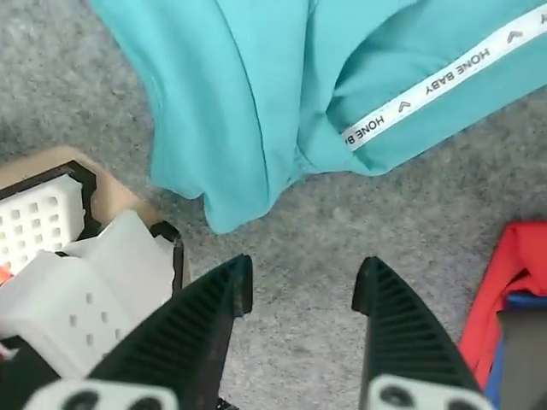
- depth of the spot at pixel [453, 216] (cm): 20.0
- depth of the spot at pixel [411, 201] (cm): 19.6
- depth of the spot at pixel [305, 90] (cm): 16.9
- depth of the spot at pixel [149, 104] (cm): 17.9
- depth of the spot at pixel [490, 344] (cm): 20.1
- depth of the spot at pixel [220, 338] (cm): 10.1
